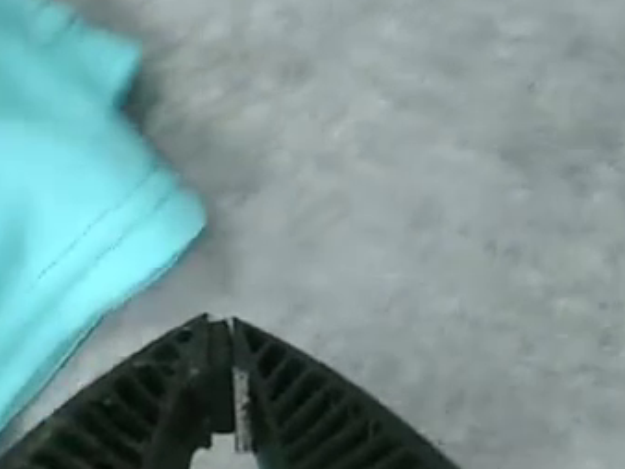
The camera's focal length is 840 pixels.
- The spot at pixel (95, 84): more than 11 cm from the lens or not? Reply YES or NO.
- YES
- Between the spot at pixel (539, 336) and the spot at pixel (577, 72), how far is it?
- 7.8 cm
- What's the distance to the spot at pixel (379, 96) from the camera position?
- 23.0 cm
